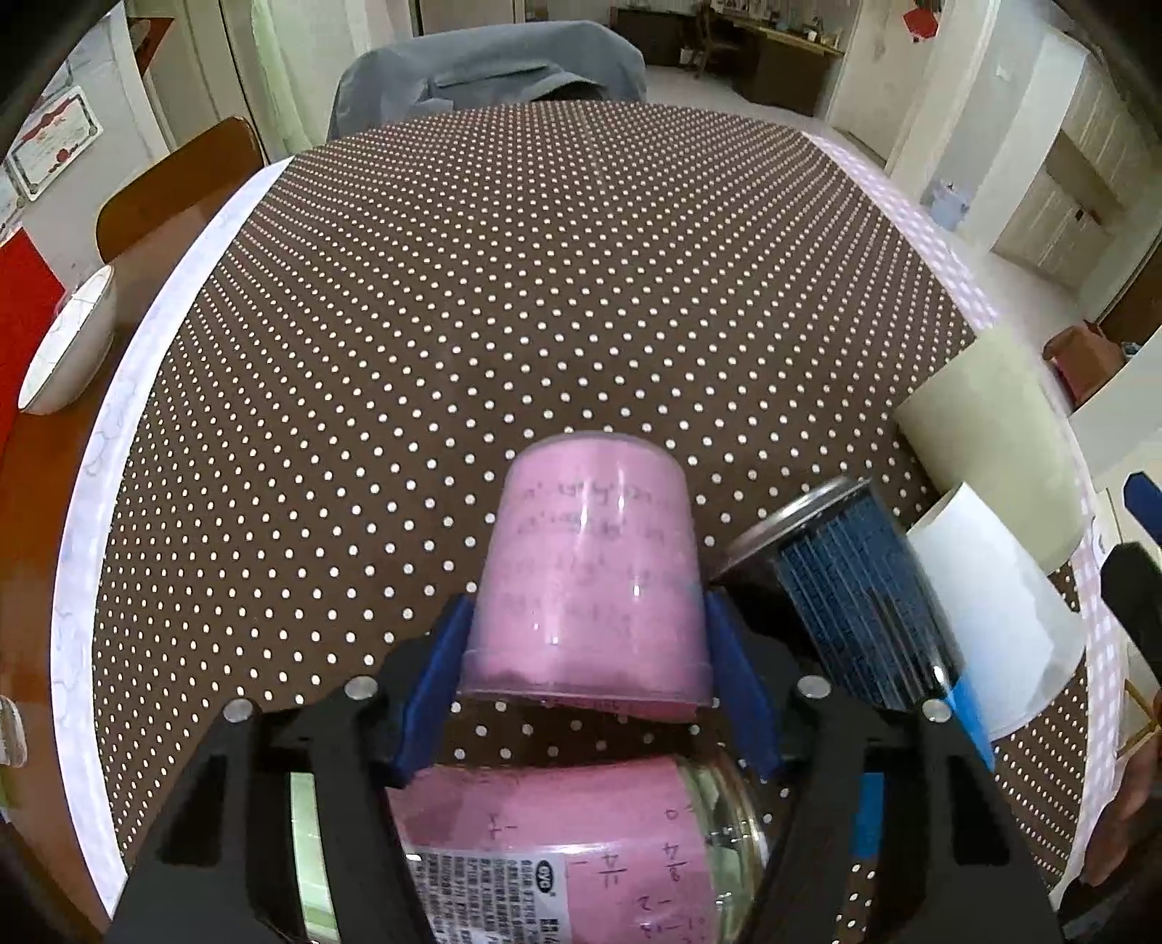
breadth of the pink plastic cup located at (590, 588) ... 5.3 cm
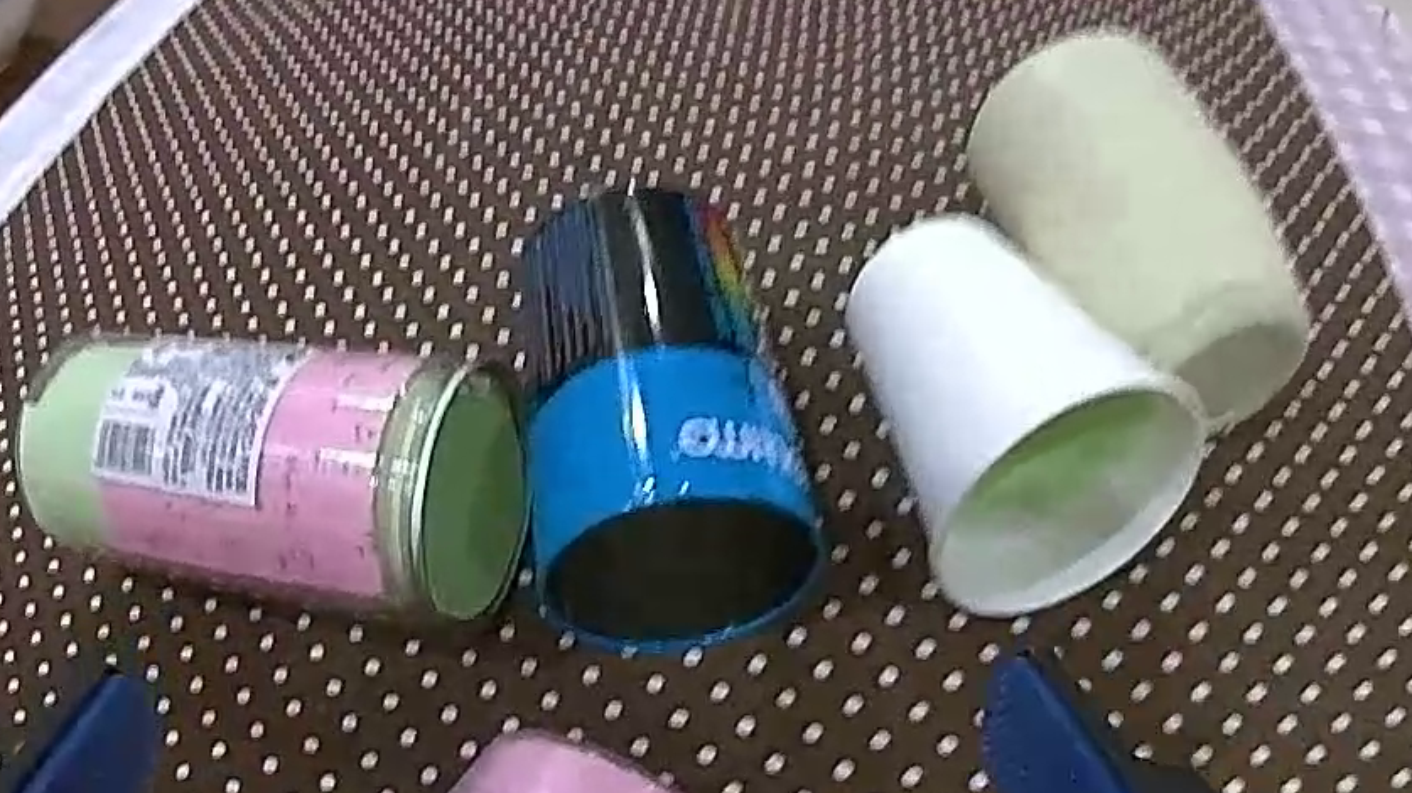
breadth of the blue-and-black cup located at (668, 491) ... 6.0 cm
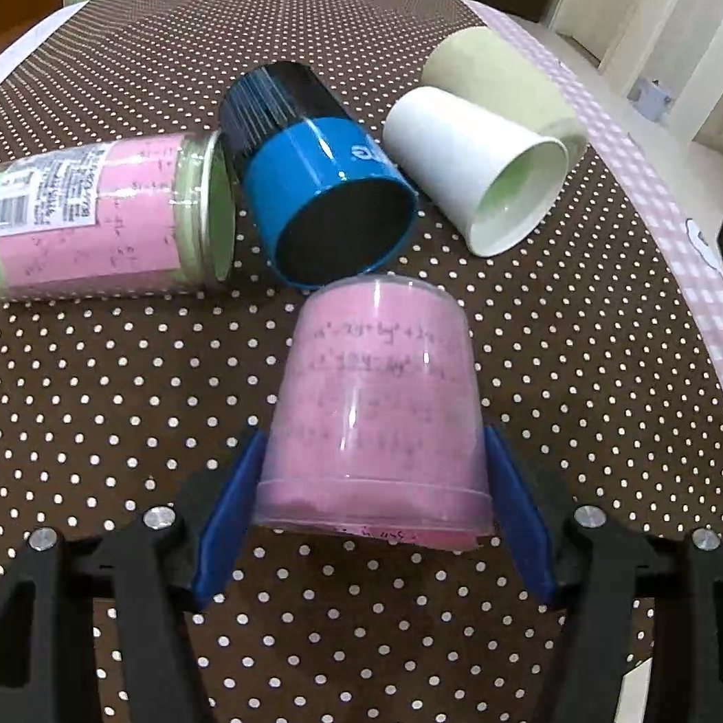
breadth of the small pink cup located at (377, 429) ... 5.2 cm
